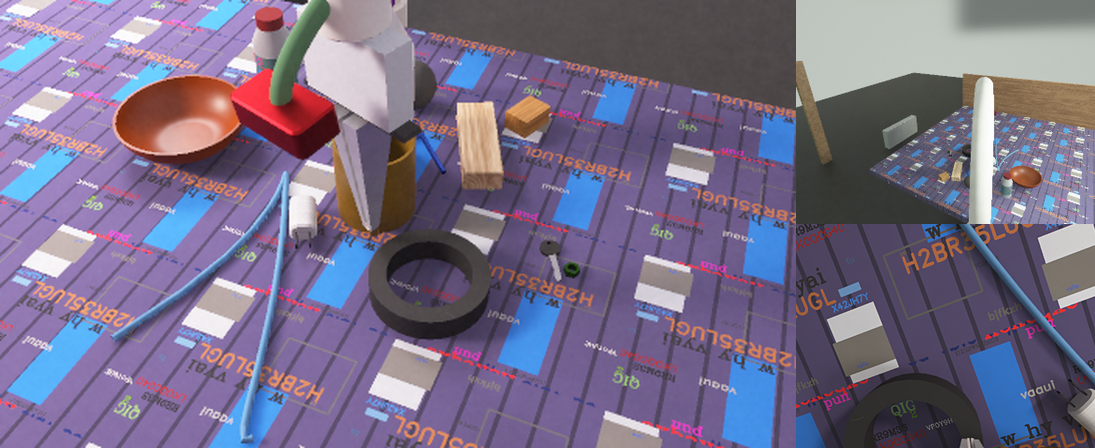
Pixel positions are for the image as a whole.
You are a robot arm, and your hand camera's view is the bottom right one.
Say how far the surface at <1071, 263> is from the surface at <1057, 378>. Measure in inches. 3.5 inches
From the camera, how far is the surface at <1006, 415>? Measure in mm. 225 millimetres
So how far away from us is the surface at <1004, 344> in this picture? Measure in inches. 8.7 inches
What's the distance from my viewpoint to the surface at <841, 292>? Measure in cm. 22.4 centimetres
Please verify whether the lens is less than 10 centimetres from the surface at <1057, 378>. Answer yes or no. No
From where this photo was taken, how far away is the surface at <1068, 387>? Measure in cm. 22.1 centimetres
